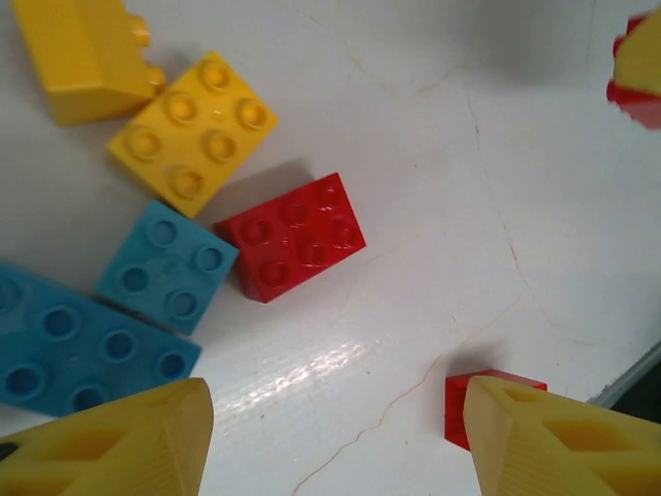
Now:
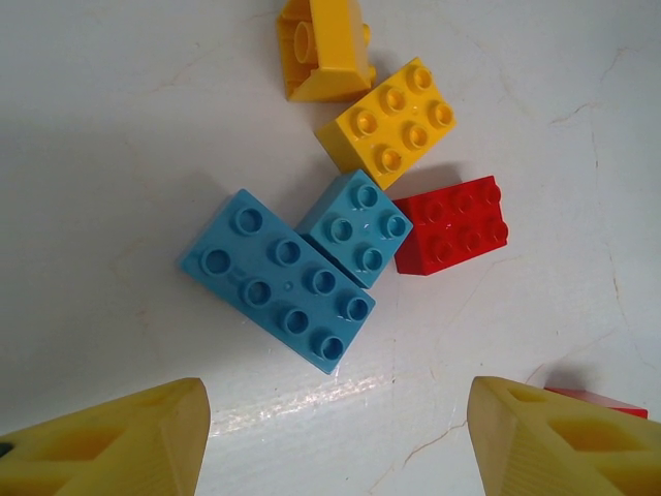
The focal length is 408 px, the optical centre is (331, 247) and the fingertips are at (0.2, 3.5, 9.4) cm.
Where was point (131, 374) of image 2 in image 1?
out of view
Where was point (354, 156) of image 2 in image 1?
[144, 185]
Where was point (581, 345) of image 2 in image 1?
[483, 324]
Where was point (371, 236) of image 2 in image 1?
[179, 276]
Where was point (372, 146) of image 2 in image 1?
[162, 169]
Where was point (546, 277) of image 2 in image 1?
[433, 263]
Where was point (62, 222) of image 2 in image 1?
out of view
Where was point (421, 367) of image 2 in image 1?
[295, 393]
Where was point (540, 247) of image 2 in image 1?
[421, 233]
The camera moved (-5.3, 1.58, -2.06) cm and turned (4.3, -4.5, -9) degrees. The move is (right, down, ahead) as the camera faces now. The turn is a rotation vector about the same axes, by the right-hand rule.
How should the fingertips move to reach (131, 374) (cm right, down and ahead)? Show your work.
In image 1: out of view, so can't triangulate
Depth ≈ 13.1 cm
Right of the camera = (x − centre x) × depth ÷ focal length = (131 − 331) × 13.1 ÷ 408 = -6.4 cm
Down from the camera = (y − centre y) × depth ÷ focal length = (374 − 247) × 13.1 ÷ 408 = 4.1 cm
Offset = (right, down, depth) − fingertips = (-6.4, 4.1, 13.1) − (0.2, 3.5, 9.4) = (-6.6, 0.6, 3.7) cm
Would closing now pinch that exact spot? no
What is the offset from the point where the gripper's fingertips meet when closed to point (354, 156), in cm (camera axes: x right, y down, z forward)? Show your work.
In image 1: (144, 185)
Lens distortion: small
Without the rotation = (144, 185) rotated by (-4.3, 4.5, 9) degrees = (192, 193)
Parallax in x = 192 − 354 = -162 px
Pixels from centre = 192 − 331 = -139 px
Depth = (focal length × move right − pixels from centre × move ahead) ÷ parallax = (408 × (-5.3) − (-139) × (-2.06)) ÷ (-162) = (-2162.4 − 286.34) ÷ (-162) = -2448.74 ÷ (-162) = 15.1 cm
Right of the camera = (x − centre x) × depth ÷ focal length = (354 − 331) × 15.1 ÷ 408 = 0.9 cm
Down from the camera = (y − centre y) × depth ÷ focal length = (156 − 247) × 15.1 ÷ 408 = -3.4 cm
Offset = (right, down, depth) − fingertips = (0.9, -3.4, 15.1) − (0.2, 3.5, 9.4) = (0.7, -6.9, 5.7) cm
Would closing now pinch that exact spot? no
